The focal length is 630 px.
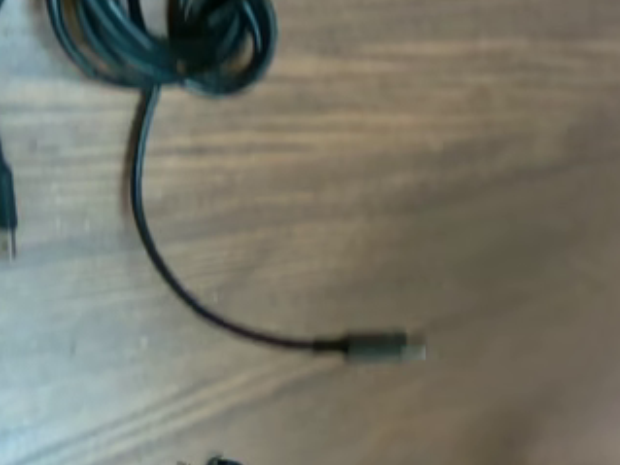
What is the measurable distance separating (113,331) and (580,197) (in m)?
0.316

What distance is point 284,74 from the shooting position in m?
0.302

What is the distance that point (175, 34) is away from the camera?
0.850ft

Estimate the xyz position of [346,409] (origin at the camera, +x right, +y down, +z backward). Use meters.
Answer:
(0.022, 0.110, -0.395)

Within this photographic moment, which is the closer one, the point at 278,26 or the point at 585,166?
the point at 278,26

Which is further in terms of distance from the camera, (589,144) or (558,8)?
(589,144)

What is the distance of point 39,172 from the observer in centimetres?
25.1

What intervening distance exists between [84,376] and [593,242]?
0.356 m

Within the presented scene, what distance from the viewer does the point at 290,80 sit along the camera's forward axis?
30.4 cm

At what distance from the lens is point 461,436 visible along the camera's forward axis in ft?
1.533

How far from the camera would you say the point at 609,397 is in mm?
554

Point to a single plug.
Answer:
(378, 345)

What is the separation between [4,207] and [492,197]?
282mm

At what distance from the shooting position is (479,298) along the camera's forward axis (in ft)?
1.402

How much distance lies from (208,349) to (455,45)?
0.202 meters

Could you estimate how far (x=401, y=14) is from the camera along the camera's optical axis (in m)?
0.327

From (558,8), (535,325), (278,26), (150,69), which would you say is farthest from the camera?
(535,325)

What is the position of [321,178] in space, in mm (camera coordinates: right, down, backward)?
(4, -27, -331)
